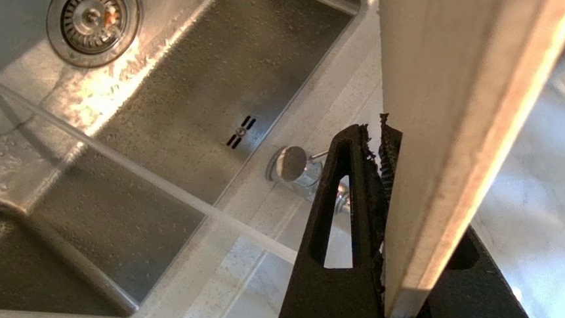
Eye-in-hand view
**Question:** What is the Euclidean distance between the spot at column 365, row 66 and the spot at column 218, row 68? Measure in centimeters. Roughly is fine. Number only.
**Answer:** 23

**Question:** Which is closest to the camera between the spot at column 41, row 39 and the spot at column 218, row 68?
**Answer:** spot at column 41, row 39

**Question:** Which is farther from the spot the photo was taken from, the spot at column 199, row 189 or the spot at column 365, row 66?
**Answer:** spot at column 365, row 66

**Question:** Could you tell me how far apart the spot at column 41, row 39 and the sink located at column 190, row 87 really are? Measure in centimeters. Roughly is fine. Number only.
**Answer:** 18

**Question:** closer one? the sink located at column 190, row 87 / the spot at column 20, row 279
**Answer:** spot at column 20, row 279

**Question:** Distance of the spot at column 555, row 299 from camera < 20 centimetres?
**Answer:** nope

